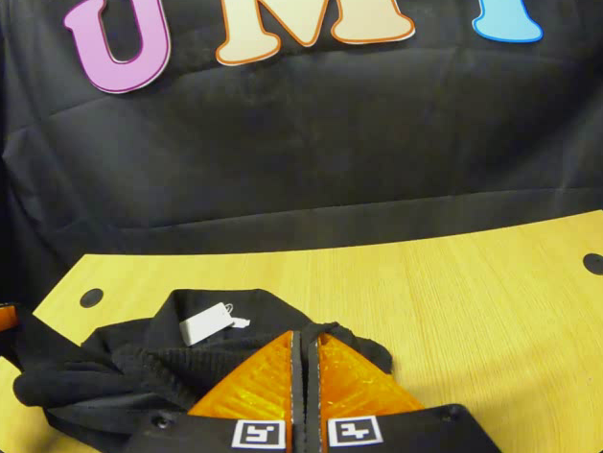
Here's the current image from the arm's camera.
Input: depth from camera for the tag located at <206, 323>
Output: about 15.7 inches
Input: Would you say the point at <131, 32> sits under 30 inches away from the camera? Answer yes or no.
Output: yes
Input: What depth does the camera see the point at <503, 149> at?
Output: about 21.9 inches
Input: How far is the point at <302, 368> beyond the point at <227, 404> as seen from the camera?
Output: about 1.1 inches
